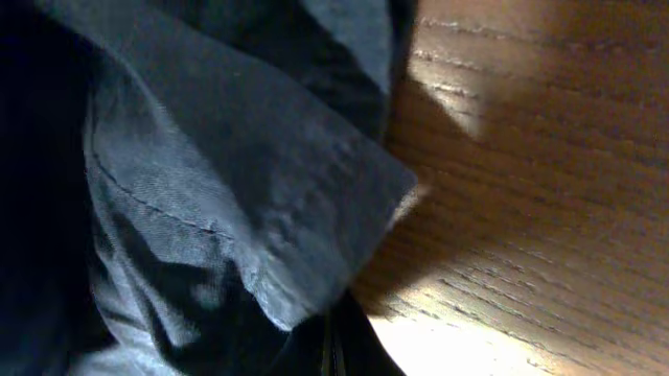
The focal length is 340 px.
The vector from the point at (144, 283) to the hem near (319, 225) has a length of 2.6 inches.
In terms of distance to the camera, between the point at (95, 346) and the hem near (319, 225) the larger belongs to the point at (95, 346).
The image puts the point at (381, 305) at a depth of 3.6 inches.
